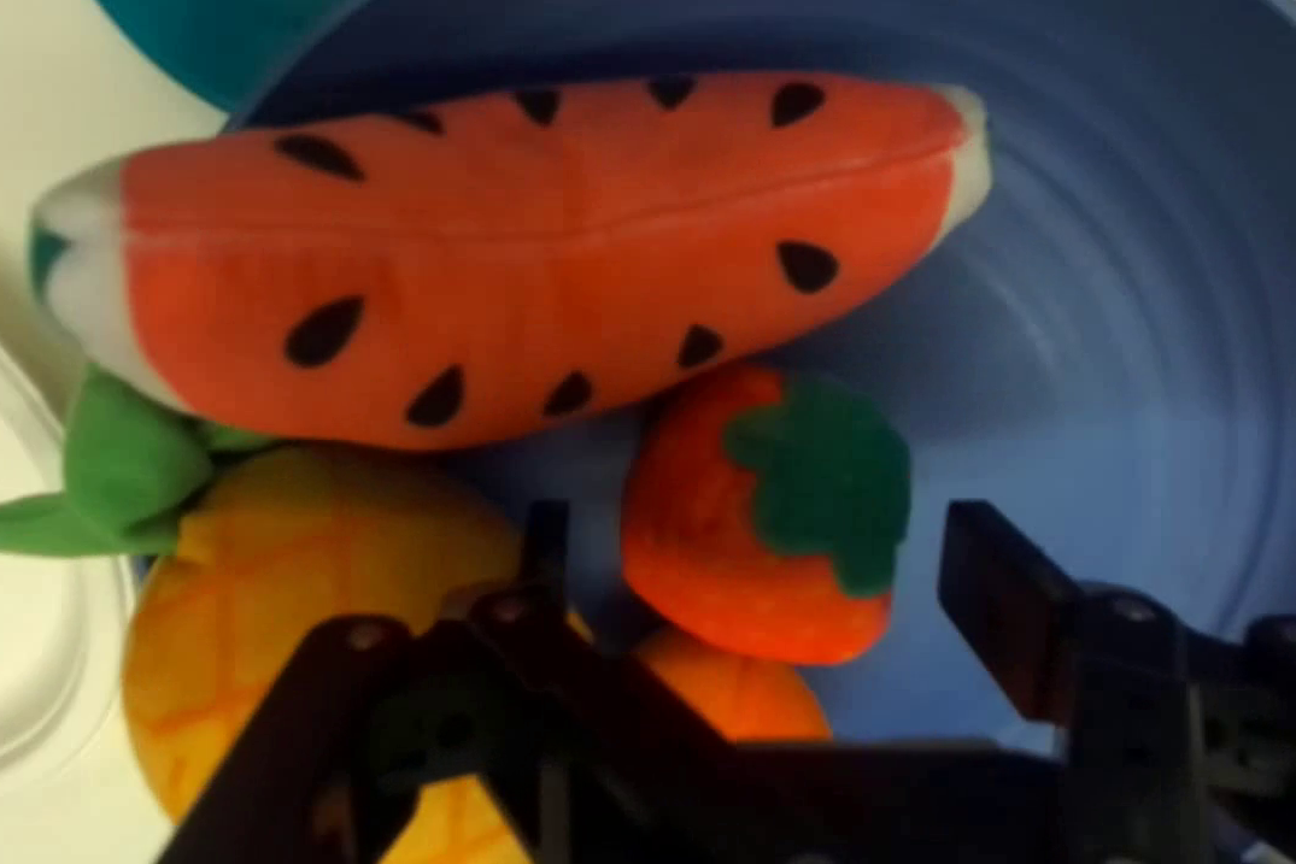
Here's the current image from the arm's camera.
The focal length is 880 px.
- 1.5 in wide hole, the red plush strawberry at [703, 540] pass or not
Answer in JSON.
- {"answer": false}
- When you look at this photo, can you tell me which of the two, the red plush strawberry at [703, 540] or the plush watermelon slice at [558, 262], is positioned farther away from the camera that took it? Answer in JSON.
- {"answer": "red plush strawberry"}
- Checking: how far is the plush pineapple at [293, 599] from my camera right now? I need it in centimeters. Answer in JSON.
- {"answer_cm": 14.3}
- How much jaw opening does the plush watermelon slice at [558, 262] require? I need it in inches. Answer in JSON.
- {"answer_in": 2.1}
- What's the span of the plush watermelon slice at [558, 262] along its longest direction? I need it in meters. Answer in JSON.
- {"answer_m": 0.139}
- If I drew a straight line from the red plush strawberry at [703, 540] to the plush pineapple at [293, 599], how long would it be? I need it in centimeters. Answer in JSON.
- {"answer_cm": 7.2}
